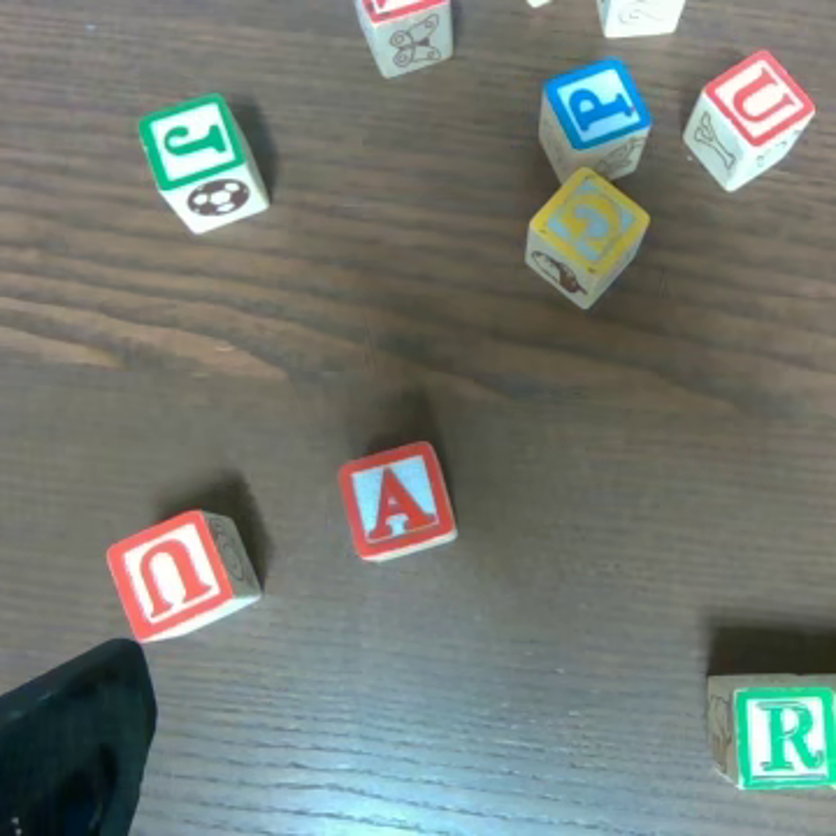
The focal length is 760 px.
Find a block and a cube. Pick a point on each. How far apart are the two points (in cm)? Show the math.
Block: pixel (203, 170), depth ≈ 25.1 cm
Cube: pixel (755, 107), depth ≈ 26.2 cm
Gap across the image ≈ 19.0 cm
Depth gap = 26.2 - 25.1 = 1.1 cm
Total distance = √(gap across the image² + depth gap²) = √(19.0² + 1.1²) = 19.0 cm
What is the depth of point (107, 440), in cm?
26.2
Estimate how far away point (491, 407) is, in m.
0.268
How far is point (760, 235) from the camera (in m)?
0.285
